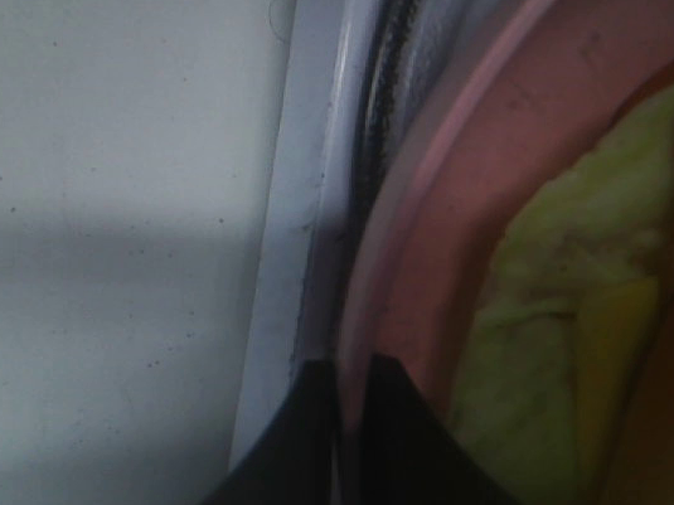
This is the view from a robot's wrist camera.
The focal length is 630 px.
range to the point at (198, 455) ... 18.5 cm.
range to the point at (219, 39) ... 16.5 cm.
range to the point at (52, 35) ... 14.9 cm.
range to the point at (491, 496) ... 7.4 cm.
range to the point at (212, 164) ... 17.0 cm.
range to the point at (344, 462) ... 10.9 cm.
